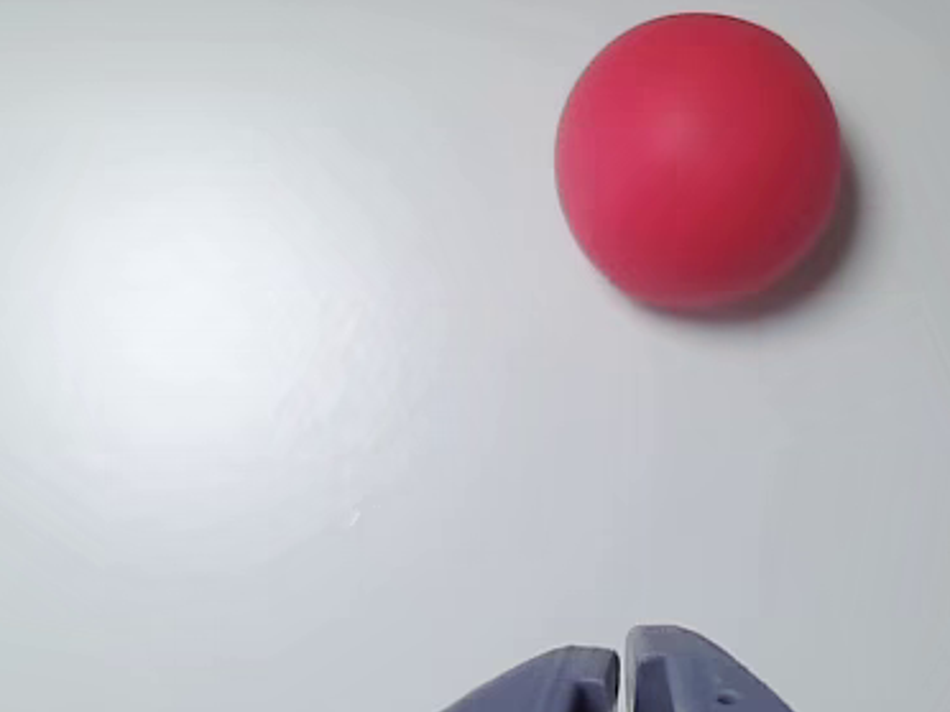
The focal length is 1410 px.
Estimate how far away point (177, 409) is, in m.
0.305
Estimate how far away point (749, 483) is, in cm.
30.1
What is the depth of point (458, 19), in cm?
32.1
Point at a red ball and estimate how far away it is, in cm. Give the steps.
Location: (695, 133)
Opposite edges: (699, 16), (699, 307)
Apparent span = 307 - 16 = 291 px
Physical span: about 5.9 cm
Distance = focal length * physical span / apparent span = 1410 * 5.9 / 291 = 28.6 cm
